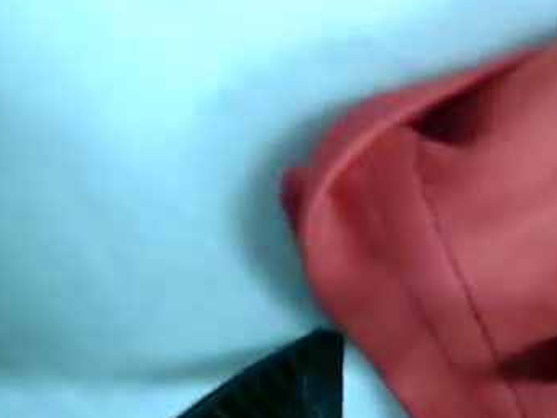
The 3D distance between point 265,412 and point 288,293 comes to 2.1 centimetres.
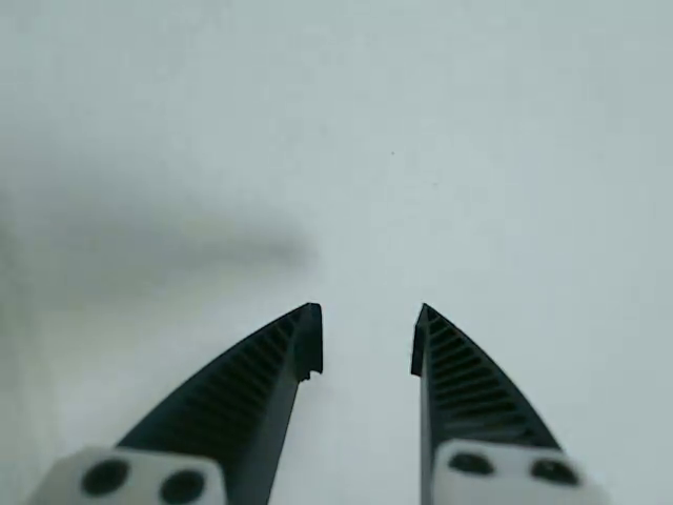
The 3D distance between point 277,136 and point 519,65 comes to 8.4 centimetres.
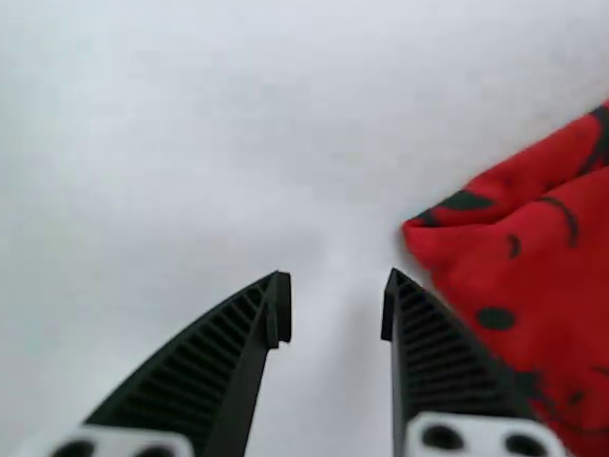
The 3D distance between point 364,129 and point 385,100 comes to 1.0 centimetres.
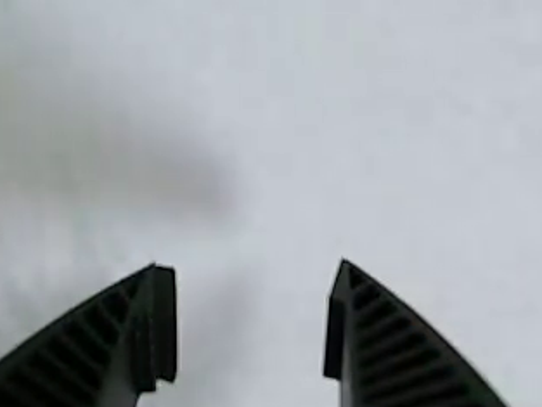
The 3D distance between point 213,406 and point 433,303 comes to 4.7 centimetres.
